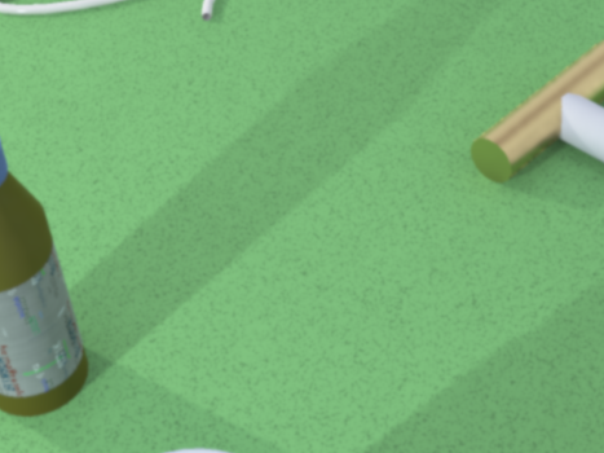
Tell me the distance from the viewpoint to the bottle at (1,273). I'd say 47.0 cm.
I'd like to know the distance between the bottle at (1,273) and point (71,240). 14.1 cm
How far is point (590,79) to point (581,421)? roughly 20.8 cm
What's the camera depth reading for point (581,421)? About 51.8 cm.
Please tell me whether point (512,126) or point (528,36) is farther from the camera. Point (528,36) is the farther one.
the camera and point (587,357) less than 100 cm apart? yes
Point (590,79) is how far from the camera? It's about 64.1 cm away.
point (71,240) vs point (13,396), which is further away I'd go with point (71,240).
